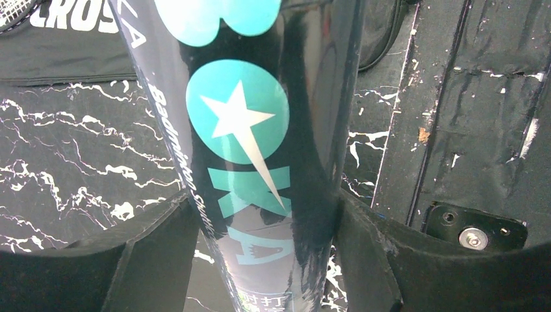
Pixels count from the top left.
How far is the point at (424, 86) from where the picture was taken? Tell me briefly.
The distance from the camera to the point at (424, 86) is 243 mm.
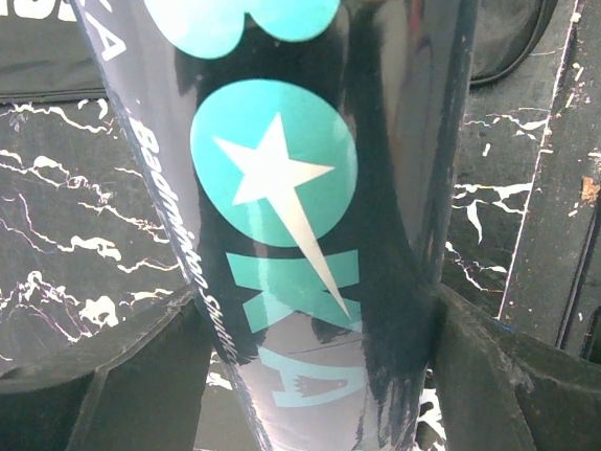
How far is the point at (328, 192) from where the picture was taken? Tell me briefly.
The distance from the camera to the point at (328, 192) is 75 mm.
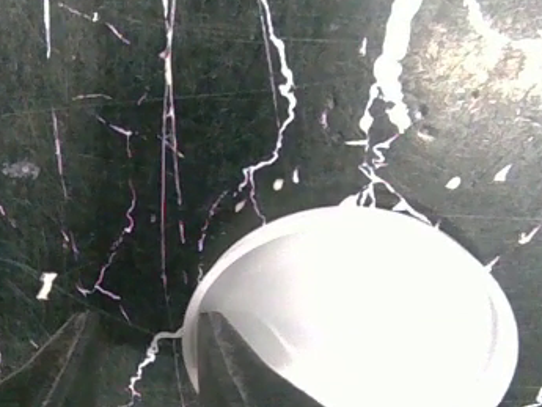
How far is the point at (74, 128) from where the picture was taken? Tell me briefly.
The distance from the camera to the point at (74, 128) is 129 mm.
